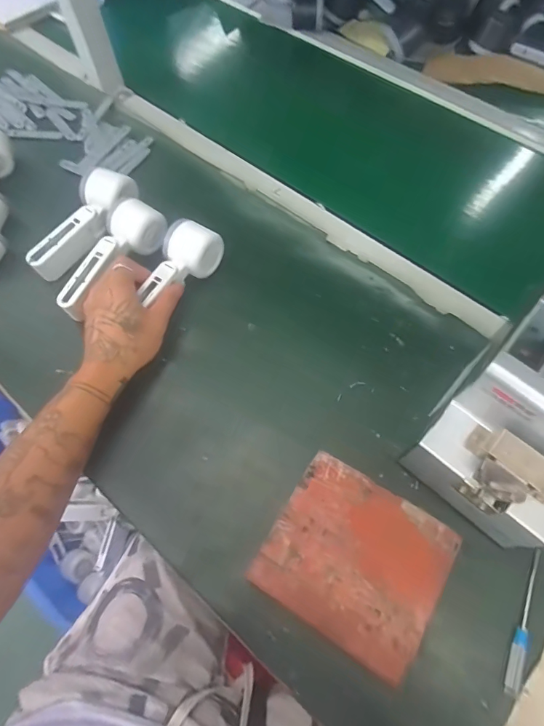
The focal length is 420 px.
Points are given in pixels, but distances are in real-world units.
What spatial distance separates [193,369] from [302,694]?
32.3 cm

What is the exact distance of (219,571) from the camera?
40.2 cm

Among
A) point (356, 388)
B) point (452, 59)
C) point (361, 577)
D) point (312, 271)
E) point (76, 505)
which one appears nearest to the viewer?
point (361, 577)

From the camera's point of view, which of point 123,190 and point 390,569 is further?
point 123,190

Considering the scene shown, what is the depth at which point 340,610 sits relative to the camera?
346 mm

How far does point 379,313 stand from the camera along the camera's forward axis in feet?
1.672

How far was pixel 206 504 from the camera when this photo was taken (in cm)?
42.5

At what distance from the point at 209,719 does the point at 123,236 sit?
0.570 m

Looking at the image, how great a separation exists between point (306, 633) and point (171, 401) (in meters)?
0.260

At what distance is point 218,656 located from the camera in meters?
0.543

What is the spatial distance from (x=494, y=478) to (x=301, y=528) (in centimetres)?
16.9

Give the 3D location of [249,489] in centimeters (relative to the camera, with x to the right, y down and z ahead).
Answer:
(-2.3, 13.0, 43.2)

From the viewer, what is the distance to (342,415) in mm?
458

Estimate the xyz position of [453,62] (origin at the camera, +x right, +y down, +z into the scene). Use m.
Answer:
(0.304, -0.502, 0.705)

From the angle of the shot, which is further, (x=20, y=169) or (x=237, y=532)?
(x=20, y=169)

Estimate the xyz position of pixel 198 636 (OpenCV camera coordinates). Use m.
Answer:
(-0.091, 0.339, 0.523)

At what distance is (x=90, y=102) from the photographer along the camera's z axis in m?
0.677

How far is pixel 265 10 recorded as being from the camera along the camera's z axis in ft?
2.688

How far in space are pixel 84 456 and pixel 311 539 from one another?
22.8 centimetres

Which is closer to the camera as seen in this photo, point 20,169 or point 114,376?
point 114,376

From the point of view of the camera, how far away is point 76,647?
0.518 metres

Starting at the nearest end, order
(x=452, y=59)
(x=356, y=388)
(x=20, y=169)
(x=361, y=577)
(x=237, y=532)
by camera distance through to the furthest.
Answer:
(x=361, y=577), (x=237, y=532), (x=356, y=388), (x=20, y=169), (x=452, y=59)

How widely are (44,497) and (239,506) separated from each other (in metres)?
0.178
